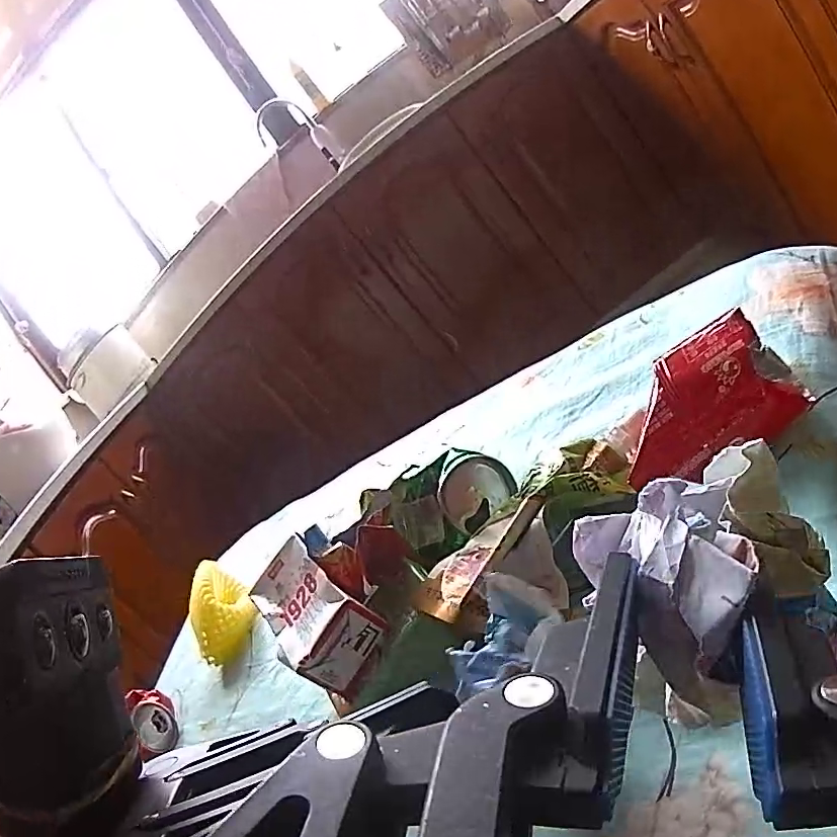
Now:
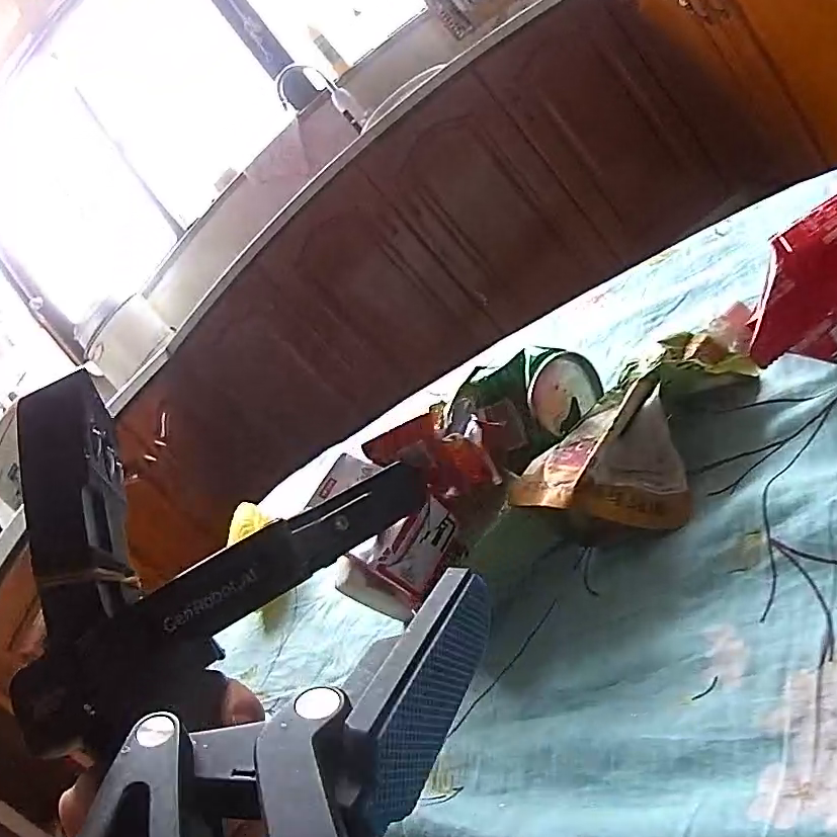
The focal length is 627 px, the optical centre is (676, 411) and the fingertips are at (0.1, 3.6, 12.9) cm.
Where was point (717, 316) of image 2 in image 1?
[618, 423]
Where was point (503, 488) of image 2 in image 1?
[411, 591]
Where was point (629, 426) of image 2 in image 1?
[515, 546]
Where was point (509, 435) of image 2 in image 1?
[428, 530]
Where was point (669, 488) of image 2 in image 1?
[552, 605]
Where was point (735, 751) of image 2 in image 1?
out of view
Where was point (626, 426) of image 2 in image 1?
[513, 546]
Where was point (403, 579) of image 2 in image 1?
[324, 681]
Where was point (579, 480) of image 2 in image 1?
[465, 597]
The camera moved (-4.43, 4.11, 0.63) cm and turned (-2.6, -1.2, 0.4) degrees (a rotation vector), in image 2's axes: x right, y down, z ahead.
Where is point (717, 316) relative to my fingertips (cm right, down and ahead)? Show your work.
In image 1: (618, 423)
Lens distortion: small
With the camera's turn undone = (618, 423) rotated by (2.6, 1.2, -0.4) degrees = (631, 395)
Disparity in x = 631 − 717 = -86 px
Pixels from centre = 631 − 676 = -45 px
Depth = (focal length × move right − pixels from centre × move ahead) / disparity = (627 × (-4.43) − (-45) × 0.63) / (-86) = (-2777.61 − (-28.35)) / (-86) = -2749.26 / (-86) = 32.0 cm
Right of the camera = (x − centre x) × depth / focal length = (717 − 676) × 32.0 / 627 = 2.1 cm
Down from the camera = (y − centre y) × depth / focal length = (316 − 411) × 32.0 / 627 = -4.8 cm
From the fingertips = (right, down, depth) − fingertips = (2.1, -4.8, 32.0) − (0.1, 3.6, 12.9) = (2.0, -8.4, 19.1) cm
Is that point where the fingertips would close? no
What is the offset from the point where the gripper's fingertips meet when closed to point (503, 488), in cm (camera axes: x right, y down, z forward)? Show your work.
In image 1: (411, 591)
Lens distortion: too large to triangulate
Depth by eye ≈ 27.6 cm
Right of the camera ≈ -7.9 cm
Down from the camera ≈ 3.5 cm
From the fingertips = (right, down, depth) − fingertips = (-7.9, 3.5, 27.6) − (0.1, 3.6, 12.9) = (-8.0, -0.1, 14.7) cm
Is that point where the fingertips would close? no
